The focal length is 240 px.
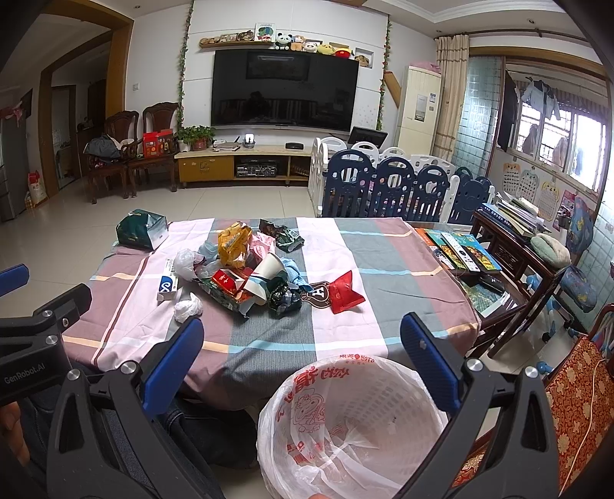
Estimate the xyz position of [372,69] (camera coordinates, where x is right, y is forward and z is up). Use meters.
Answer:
(0.841, 2.203, 2.207)

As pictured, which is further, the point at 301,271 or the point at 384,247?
the point at 384,247

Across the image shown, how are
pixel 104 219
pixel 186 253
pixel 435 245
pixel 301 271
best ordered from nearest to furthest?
pixel 186 253 < pixel 301 271 < pixel 435 245 < pixel 104 219

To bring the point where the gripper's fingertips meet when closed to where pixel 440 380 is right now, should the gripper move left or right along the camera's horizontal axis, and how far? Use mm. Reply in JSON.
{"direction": "right", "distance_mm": 51}

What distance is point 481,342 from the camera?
1.906 ft

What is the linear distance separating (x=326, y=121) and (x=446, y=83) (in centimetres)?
168.9

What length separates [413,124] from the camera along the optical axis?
89.54 inches

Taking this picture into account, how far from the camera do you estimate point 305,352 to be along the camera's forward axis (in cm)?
36.9

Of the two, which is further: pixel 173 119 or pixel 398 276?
pixel 173 119

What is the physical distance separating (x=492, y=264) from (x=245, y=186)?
2.331 meters

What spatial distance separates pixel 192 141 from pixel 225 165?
1.594 ft

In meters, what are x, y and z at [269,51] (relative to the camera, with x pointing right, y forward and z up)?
(-0.384, 1.928, 2.203)

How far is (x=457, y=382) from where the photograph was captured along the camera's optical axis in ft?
0.198

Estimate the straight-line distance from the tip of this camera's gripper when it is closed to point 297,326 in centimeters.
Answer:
30.5

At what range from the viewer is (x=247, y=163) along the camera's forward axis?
232.0 centimetres

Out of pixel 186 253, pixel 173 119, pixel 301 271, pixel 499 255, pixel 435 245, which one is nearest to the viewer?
pixel 186 253

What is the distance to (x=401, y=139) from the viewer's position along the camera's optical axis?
2.403 metres

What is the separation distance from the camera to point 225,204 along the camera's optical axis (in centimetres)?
204.6

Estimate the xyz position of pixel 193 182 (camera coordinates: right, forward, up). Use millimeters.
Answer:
(-1250, 2398, 748)

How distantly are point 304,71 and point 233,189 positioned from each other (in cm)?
159.3

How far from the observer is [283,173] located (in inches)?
96.54

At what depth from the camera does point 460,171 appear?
2.336 metres

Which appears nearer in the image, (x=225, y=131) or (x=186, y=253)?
(x=186, y=253)

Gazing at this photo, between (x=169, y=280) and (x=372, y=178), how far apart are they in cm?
159.8

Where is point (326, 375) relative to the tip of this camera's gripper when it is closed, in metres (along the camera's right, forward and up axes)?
(0.036, 0.219, -0.171)

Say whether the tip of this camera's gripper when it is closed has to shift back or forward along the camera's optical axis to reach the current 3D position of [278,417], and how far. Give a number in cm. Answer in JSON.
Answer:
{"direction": "forward", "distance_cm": 15.4}

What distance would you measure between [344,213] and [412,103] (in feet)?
5.603
